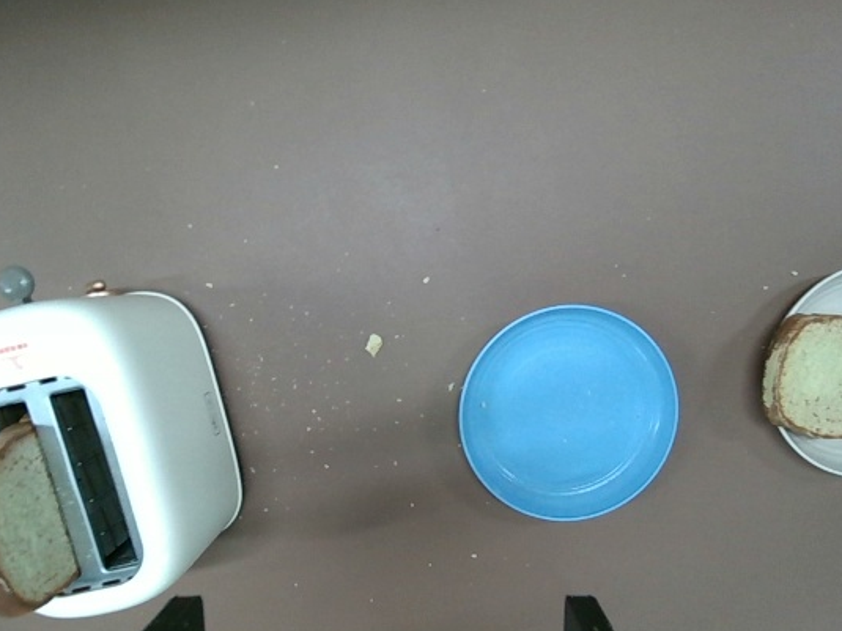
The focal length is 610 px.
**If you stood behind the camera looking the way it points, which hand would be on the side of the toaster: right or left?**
left

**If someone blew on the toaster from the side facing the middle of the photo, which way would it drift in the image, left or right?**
left

